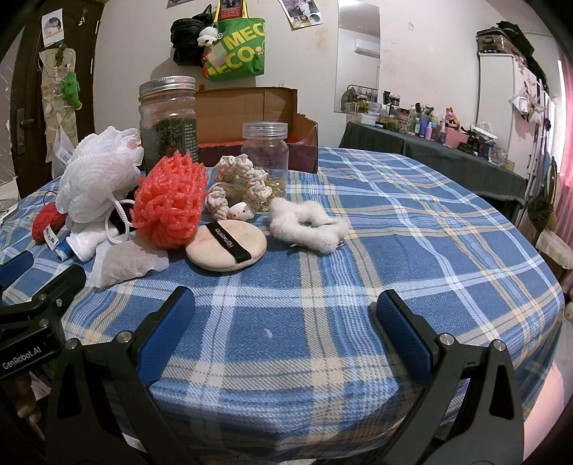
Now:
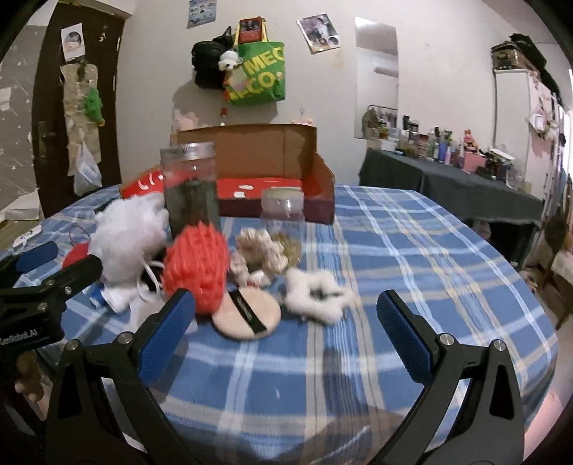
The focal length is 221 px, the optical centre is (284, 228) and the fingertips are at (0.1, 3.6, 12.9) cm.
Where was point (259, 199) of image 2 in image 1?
[239, 146]
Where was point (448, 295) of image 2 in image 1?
[446, 233]
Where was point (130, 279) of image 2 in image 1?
[99, 220]
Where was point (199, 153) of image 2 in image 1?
[179, 84]
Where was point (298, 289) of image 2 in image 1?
[284, 216]
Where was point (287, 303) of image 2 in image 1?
[273, 229]
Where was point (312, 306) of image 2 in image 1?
[303, 233]
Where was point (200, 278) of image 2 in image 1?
[172, 196]
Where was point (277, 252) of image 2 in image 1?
[259, 179]
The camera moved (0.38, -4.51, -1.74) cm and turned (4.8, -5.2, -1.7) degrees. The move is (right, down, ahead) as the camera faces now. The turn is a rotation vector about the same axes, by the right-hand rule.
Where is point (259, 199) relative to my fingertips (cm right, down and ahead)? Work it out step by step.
Match in image 1: (239, 146)
Lens distortion: too large to triangulate
Depth by eye ≈ 29.6 cm
Right of the camera ≈ -3.5 cm
Down from the camera ≈ -3.8 cm
Offset = (right, down, depth) - fingertips = (-3.5, -3.8, 29.6) - (0.1, 3.6, 12.9) = (-3.6, -7.4, 16.7) cm
Would closing now pinch that exact spot? no
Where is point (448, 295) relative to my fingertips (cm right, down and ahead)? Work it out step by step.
Match in image 1: (446, 233)
Lens distortion: too large to triangulate
Depth by eye ≈ 17.4 cm
Right of the camera ≈ 16.8 cm
Down from the camera ≈ 6.9 cm
Offset = (right, down, depth) - fingertips = (16.8, 6.9, 17.4) - (0.1, 3.6, 12.9) = (16.7, 3.3, 4.5) cm
Would closing now pinch that exact spot? no
